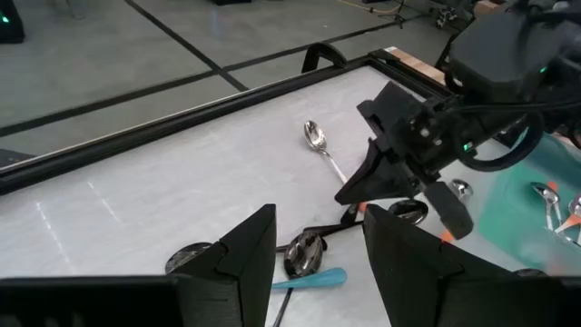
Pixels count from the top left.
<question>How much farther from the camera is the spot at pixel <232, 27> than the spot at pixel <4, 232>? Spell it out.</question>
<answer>Two hundred fifty centimetres</answer>
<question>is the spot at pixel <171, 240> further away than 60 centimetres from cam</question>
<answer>Nope</answer>
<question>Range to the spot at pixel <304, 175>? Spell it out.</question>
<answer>Forty-one centimetres</answer>
